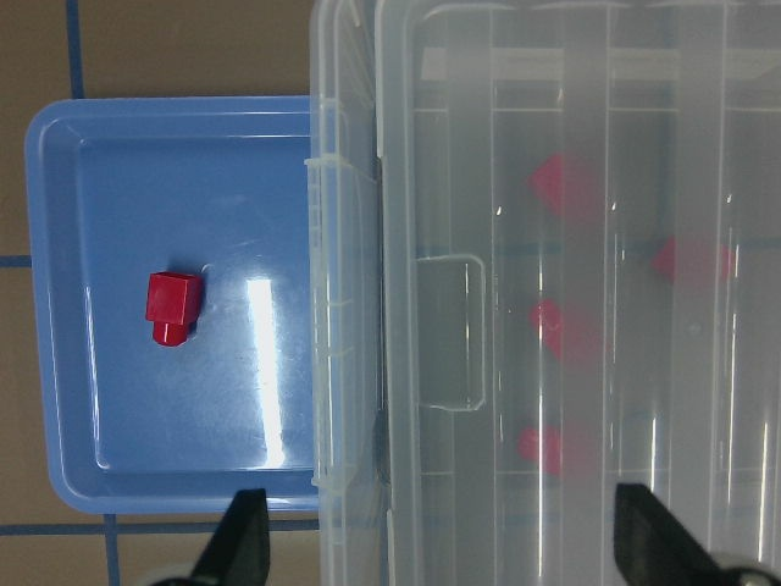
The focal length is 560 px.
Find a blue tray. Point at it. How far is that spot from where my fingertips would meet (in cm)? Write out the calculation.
Where the fingertips would meet: at (437, 497), depth ~ 16.0 cm
Blue tray: at (177, 183), depth ~ 46.6 cm
Ahead = object depth - fingertip depth = 46.6 - 16.0 = 30.6 cm
Right of the fingertips ~ -19.2 cm
Down from the fingertips ~ -14.8 cm
Distance = sqrt(ahead**2 + right**2 + down**2) = sqrt(30.6**2 + (-19.2)**2 + (-14.8)**2) = 39.0 cm
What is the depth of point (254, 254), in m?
0.472
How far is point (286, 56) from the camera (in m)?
0.458
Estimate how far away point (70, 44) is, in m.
0.456
